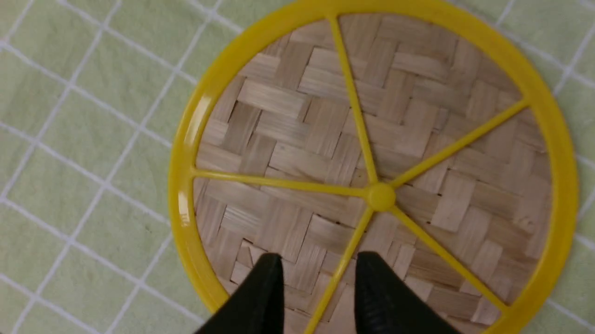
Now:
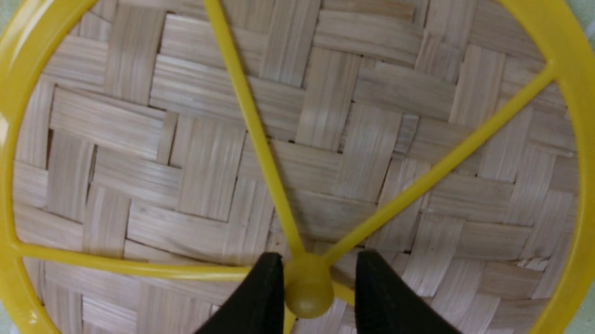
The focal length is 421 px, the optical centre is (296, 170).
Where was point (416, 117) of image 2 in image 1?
[447, 110]
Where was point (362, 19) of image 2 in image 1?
[419, 56]
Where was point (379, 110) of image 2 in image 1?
[425, 104]
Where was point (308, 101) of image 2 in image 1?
[386, 95]
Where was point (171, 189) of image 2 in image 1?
[302, 136]
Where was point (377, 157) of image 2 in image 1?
[422, 130]
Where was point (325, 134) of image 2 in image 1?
[393, 115]
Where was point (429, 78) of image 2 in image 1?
[453, 90]
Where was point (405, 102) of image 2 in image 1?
[439, 101]
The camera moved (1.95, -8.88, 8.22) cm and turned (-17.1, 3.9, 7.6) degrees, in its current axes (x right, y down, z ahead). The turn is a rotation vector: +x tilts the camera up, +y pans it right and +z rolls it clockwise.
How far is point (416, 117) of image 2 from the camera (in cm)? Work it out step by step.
Match in image 1: (447, 110)
Lens distortion: small
Corrected for the turn = (447, 110) rotated by (17.1, -3.9, -7.6) degrees = (410, -45)
Parallax in y = -45 - 117 = -162 px
Pixels from centre = -45 - 170 = -215 px
Depth = (focal length × move down - pixels from centre × move ahead) / parallax = (421 × (-8.88) - (-215) × 8.22) / (-162) = (-3738.48 - (-1767.3)) / (-162) = -1971.18 / (-162) = 12.2 cm
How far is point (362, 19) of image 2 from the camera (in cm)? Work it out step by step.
Match in image 1: (419, 56)
Lens distortion: small
Corrected for the turn = (419, 56) rotated by (17.1, -3.9, -7.6) degrees = (377, -108)
Parallax in y = -108 - 19 = -127 px
Pixels from centre = -108 - 170 = -278 px
Depth = (focal length × move down - pixels from centre × move ahead) / parallax = (421 × (-8.88) - (-278) × 8.22) / (-127) = (-3738.48 - (-2285.16)) / (-127) = -1453.32 / (-127) = 11.4 cm
